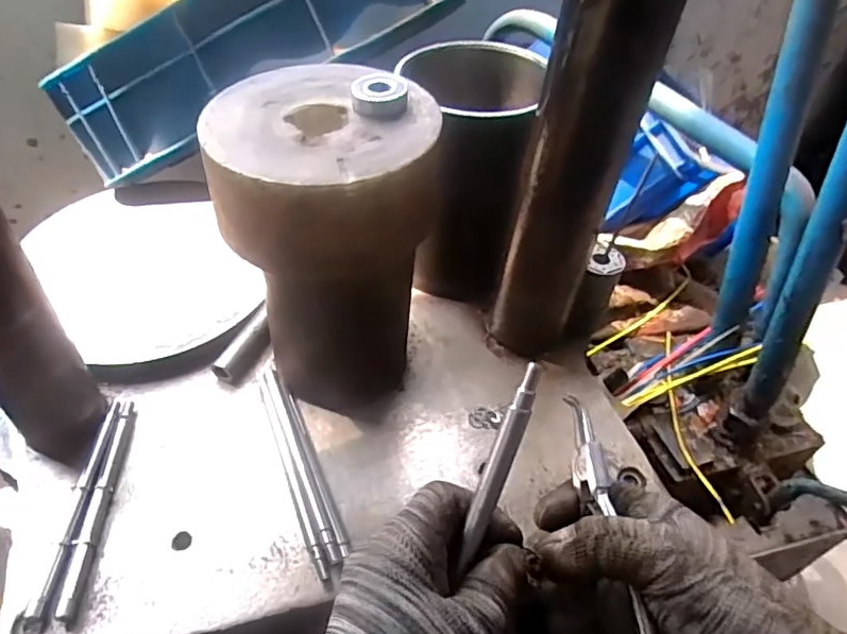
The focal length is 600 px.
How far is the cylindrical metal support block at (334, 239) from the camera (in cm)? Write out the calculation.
Opposite edges: (321, 63), (321, 408)
True size: about 25.2 cm
Size in pixels = 408 - 63 = 345 px
Depth = focal length * true size / size in pixels = 600 * 25.2 / 345 = 43.8 cm
